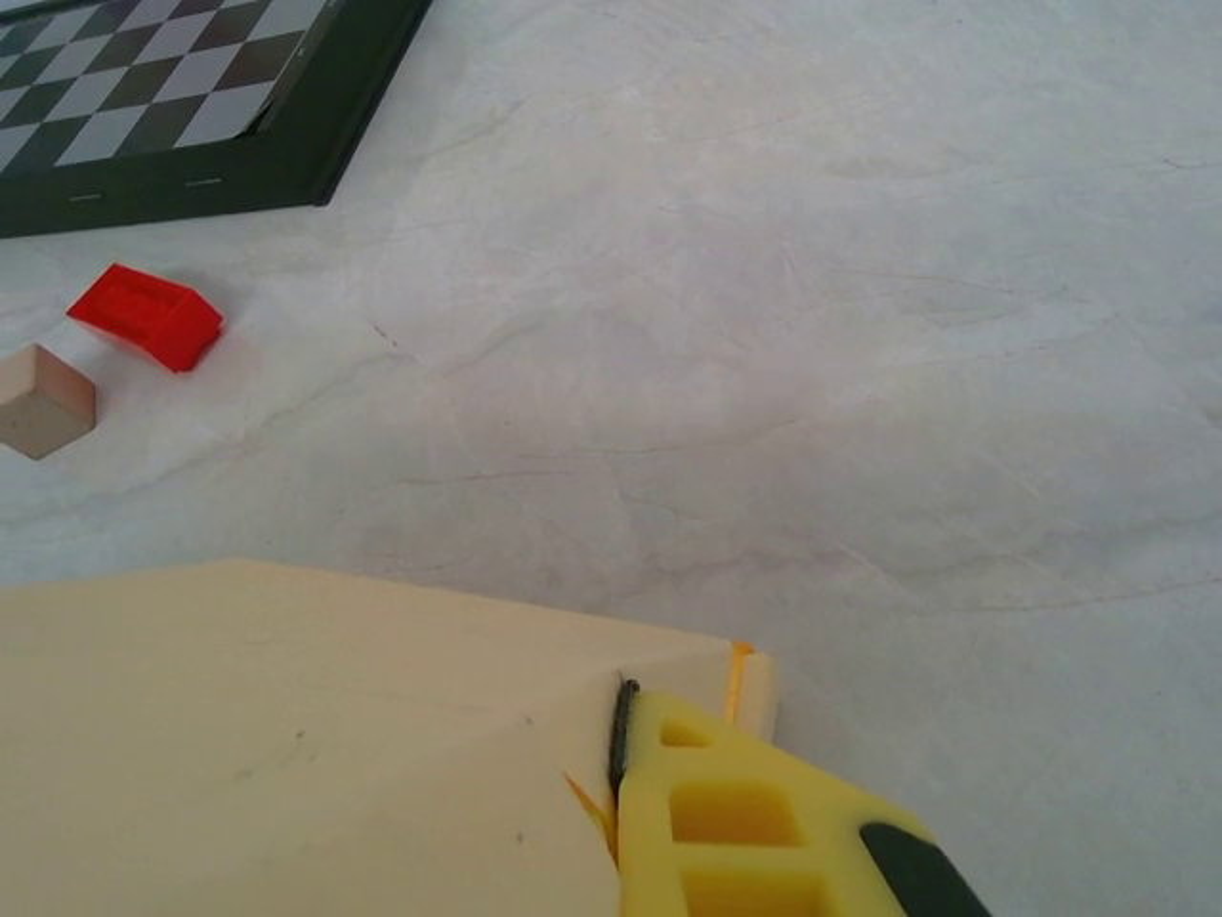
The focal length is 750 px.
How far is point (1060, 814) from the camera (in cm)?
15.7
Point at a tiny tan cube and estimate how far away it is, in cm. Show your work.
Location: (42, 400)
Opposite edges: (48, 352), (48, 453)
Size in the image = 453 - 352 = 101 px
Physical size ≈ 4.3 cm
Depth = focal length * physical size / size in the image = 750 * 4.3 / 101 = 31.9 cm
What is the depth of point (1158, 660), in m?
0.17
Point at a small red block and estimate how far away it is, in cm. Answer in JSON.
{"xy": [147, 318], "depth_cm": 31.1}
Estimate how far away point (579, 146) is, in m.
0.32
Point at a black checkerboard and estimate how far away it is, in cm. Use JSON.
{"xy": [172, 96], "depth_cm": 36.9}
